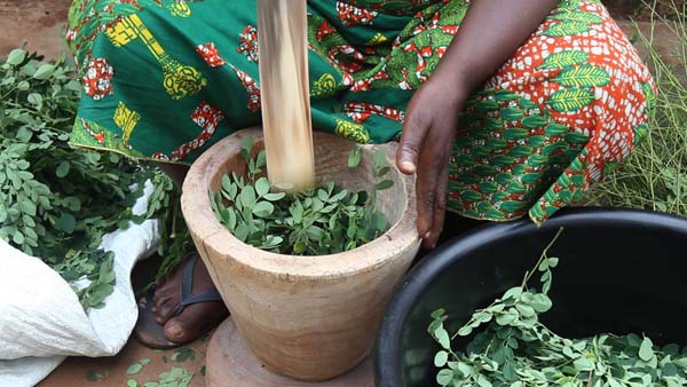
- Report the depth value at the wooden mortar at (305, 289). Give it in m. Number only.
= 1.13
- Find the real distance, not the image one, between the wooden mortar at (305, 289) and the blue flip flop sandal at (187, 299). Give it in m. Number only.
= 0.36
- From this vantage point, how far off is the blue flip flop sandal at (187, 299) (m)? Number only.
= 1.46
